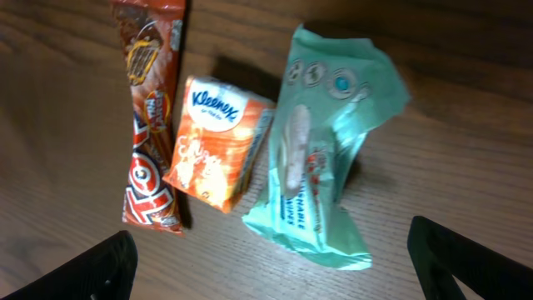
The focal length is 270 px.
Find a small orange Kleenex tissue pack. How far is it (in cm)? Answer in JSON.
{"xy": [217, 150], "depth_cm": 15.5}
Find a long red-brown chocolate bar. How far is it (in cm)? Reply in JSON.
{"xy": [150, 125], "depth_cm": 18.1}
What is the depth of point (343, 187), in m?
0.169
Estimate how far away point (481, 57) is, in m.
0.134
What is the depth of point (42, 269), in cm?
29.3
